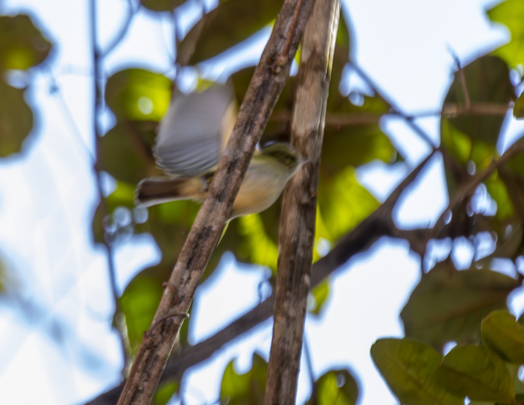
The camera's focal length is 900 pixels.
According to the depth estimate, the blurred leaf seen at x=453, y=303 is 50 cm from the camera.
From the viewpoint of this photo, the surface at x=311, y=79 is 49 cm away.
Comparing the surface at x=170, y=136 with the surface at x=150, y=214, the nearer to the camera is the surface at x=170, y=136.
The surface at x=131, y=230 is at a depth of 63 cm.
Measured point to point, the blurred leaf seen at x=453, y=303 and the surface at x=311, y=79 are 15 cm apart.
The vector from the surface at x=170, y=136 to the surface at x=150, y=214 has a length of 15 cm.
